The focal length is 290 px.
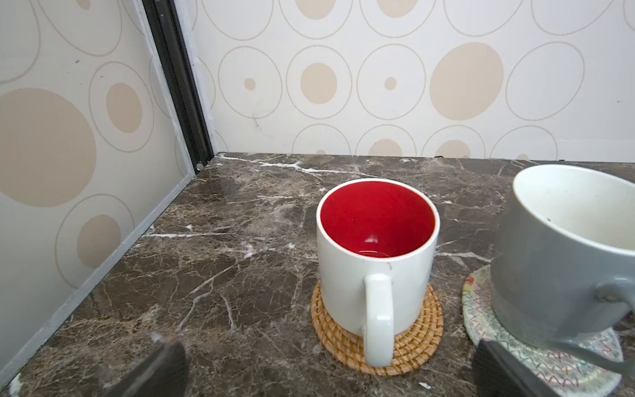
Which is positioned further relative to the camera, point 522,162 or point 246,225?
point 522,162

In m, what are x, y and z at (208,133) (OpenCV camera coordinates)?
(-0.189, -0.106, 0.519)

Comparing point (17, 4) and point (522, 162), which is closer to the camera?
point (17, 4)

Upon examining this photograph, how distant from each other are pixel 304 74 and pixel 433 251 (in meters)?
0.355

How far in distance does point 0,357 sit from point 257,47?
424 mm

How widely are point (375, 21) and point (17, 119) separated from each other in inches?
16.10

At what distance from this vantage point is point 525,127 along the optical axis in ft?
1.458

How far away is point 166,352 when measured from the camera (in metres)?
0.087

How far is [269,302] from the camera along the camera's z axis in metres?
0.255

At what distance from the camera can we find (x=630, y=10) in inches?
13.89

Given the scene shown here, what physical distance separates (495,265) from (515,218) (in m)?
0.047

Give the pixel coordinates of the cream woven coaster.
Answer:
(571,364)

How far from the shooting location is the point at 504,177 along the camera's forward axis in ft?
1.280

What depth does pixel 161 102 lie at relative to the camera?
45.1 centimetres

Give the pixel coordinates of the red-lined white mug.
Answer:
(373, 256)

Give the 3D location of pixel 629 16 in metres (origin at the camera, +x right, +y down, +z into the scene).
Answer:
(0.409, -0.223, 0.356)

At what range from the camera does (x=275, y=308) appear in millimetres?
251

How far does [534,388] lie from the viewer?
70mm

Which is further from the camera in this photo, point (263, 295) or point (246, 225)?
point (246, 225)

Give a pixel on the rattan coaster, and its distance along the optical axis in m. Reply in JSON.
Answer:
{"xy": [414, 337], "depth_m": 0.216}
